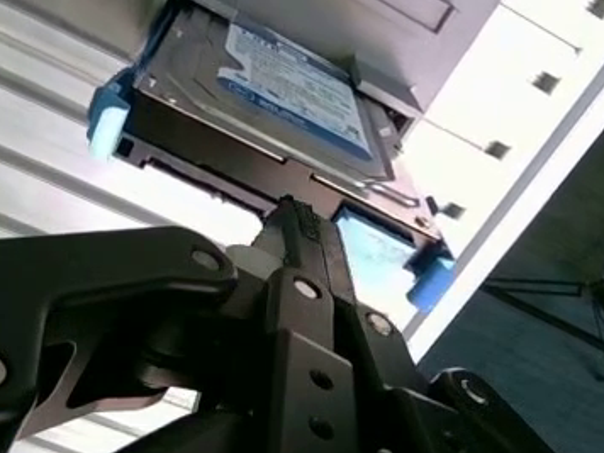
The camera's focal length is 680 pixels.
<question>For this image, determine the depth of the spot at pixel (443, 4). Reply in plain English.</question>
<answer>31.3 cm from the camera.</answer>
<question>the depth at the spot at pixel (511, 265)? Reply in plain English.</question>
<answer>About 134.0 cm from the camera.</answer>
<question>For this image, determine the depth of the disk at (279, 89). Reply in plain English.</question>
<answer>I'd say 24.4 cm.</answer>
